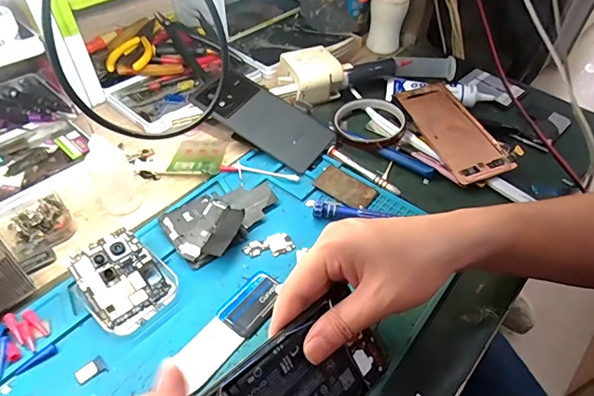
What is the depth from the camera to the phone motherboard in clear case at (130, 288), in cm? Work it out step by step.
Edge pixels: (90, 244), (150, 319)
Physical size across the line of sight ≈ 7.6 cm
Size in the image = √((150 − 90)² + (319 − 244)²) = 96 px
Focal length ≈ 410 px
Depth = focal length × physical size / size in the image = 410 × 7.6 / 96 = 32.5 cm
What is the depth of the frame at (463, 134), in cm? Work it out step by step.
Edge pixels: (412, 90), (489, 178)
Physical size across the line of sight ≈ 13.8 cm
Size in the image = √((489 − 412)² + (178 − 90)²) = 117 px
Depth = focal length × physical size / size in the image = 410 × 13.8 / 117 = 48.4 cm
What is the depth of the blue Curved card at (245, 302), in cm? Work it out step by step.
Edge pixels: (275, 278), (232, 329)
Physical size across the line of sight ≈ 5.4 cm
Size in the image = √((275 − 232)² + (329 − 278)²) = 67 px
Depth = focal length × physical size / size in the image = 410 × 5.4 / 67 = 33.0 cm
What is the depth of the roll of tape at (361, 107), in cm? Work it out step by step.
Edge pixels: (332, 123), (406, 123)
Physical size across the line of sight ≈ 8.8 cm
Size in the image = 406 − 332 = 74 px
Depth = focal length × physical size / size in the image = 410 × 8.8 / 74 = 48.8 cm
